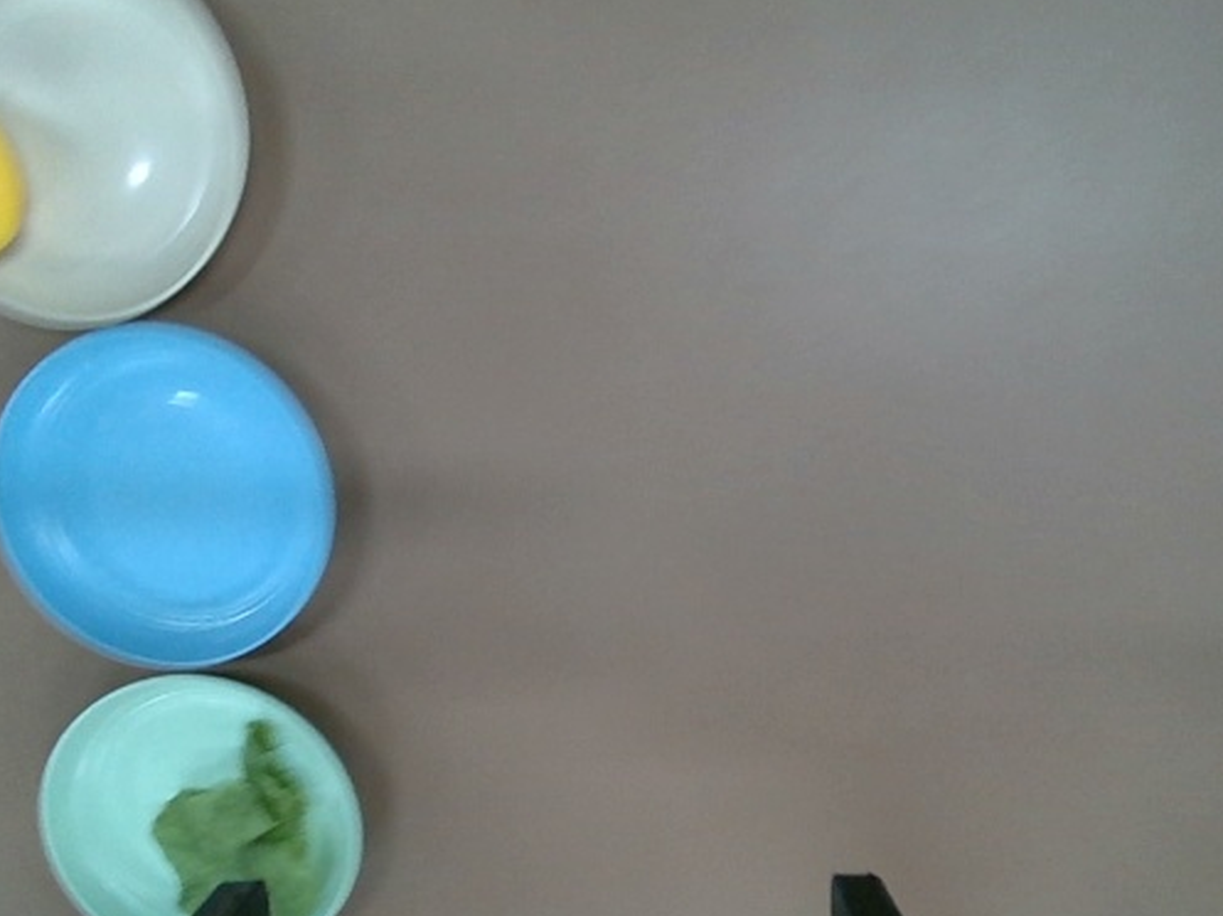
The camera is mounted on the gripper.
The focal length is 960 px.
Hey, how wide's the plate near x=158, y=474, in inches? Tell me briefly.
The width across the plate near x=158, y=474 works out to 7.4 in.
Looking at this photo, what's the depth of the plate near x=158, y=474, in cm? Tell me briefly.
Relative to the camera, the plate near x=158, y=474 sits at a depth of 52.9 cm.
